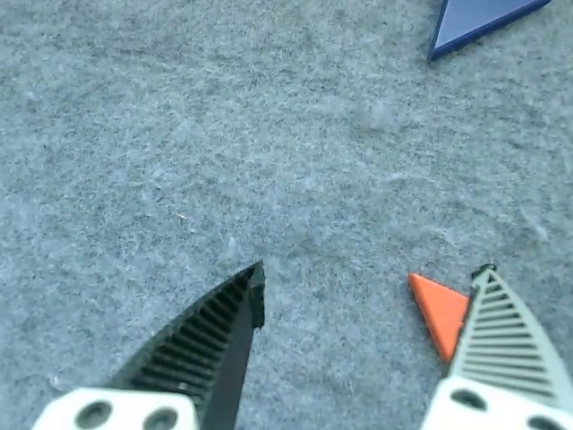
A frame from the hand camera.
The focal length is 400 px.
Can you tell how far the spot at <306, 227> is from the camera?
~17.5cm

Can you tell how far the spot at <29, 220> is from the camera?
~18.4cm

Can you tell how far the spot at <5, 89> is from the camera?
~20.2cm

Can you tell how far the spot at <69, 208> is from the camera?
~18.5cm

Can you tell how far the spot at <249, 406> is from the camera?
~15.9cm

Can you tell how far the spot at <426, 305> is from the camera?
~15.6cm

